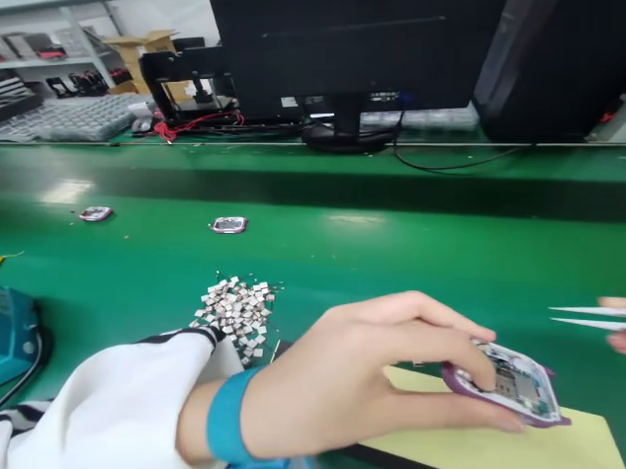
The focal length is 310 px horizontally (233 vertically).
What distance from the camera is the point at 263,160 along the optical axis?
667 millimetres

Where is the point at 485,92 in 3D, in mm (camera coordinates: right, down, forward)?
(347, -381, 610)

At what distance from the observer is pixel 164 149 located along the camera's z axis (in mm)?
706

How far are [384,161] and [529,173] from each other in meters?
0.233

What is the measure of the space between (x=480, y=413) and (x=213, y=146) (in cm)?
69.0

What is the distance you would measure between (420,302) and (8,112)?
139.2 centimetres

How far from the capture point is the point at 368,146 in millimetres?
609

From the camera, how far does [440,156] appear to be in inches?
22.64

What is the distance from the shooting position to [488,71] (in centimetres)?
58.4

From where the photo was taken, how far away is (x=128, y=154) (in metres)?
0.746

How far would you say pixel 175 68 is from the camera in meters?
0.583

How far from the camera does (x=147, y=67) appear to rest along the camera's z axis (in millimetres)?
576

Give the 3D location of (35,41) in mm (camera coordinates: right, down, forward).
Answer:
(-2280, -2102, 2045)

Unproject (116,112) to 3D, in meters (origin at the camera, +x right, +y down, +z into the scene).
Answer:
(-0.553, -0.455, 0.760)

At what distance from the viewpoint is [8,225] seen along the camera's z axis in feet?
1.649
